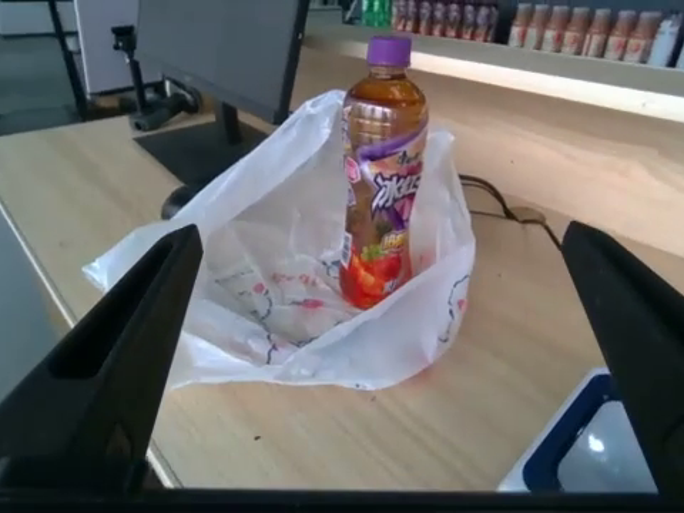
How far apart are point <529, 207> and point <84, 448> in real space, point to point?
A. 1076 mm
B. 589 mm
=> B
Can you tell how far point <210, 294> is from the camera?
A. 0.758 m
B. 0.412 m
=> B
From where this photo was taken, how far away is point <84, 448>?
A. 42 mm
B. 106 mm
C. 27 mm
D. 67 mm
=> D
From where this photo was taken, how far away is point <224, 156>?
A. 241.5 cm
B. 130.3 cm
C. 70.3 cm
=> C
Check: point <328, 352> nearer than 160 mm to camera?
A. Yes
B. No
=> B
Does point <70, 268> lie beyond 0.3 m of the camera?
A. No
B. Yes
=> B
